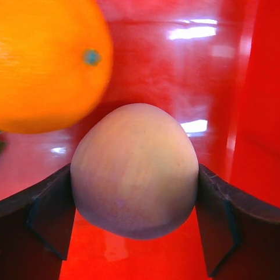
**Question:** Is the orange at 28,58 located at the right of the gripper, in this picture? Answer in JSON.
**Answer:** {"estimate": false}

